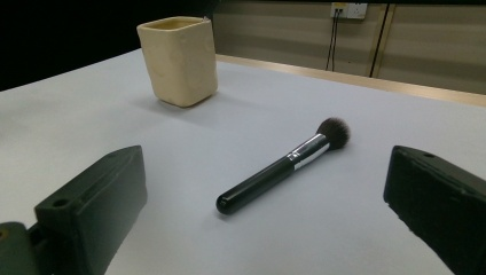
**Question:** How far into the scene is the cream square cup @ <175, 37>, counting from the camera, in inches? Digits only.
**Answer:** 11.9

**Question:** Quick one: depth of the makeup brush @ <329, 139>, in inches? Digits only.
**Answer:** 10.1

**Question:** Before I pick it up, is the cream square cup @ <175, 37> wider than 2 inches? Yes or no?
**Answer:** Yes.

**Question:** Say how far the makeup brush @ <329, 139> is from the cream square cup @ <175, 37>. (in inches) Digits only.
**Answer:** 8.5

